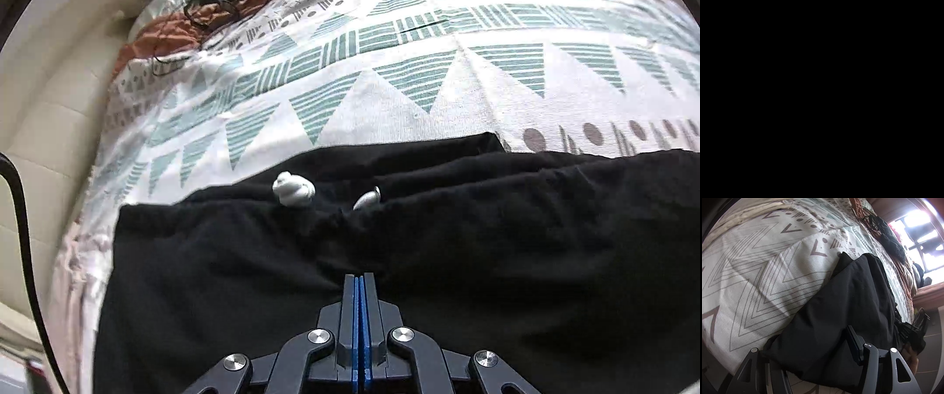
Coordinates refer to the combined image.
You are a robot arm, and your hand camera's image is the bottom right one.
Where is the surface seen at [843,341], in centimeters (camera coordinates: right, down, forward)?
(2.7, 5.2, 11.5)

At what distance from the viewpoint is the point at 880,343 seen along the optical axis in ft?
0.48

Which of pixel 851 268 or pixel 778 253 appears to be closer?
pixel 778 253

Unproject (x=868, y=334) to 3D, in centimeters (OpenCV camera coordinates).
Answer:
(7.7, 5.4, 14.0)

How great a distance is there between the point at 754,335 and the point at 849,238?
0.34m

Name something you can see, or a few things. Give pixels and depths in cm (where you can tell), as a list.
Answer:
- bright window (921, 235)
- wooden ledge (929, 294)
- large black garment (838, 303): 11.5 cm
- patterned bedspread (755, 265): 8.8 cm

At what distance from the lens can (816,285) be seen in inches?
5.18

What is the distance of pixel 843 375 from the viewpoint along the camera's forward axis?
98 mm

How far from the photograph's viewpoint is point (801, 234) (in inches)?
5.30

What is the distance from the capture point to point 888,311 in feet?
0.60

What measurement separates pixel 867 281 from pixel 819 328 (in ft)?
0.38

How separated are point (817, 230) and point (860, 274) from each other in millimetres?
130

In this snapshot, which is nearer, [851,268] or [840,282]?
[840,282]

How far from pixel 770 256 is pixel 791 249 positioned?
0.115ft

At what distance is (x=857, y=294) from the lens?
5.39 inches

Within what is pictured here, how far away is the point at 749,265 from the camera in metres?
0.08

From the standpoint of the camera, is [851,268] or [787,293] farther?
[851,268]

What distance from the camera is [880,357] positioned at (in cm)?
6.3
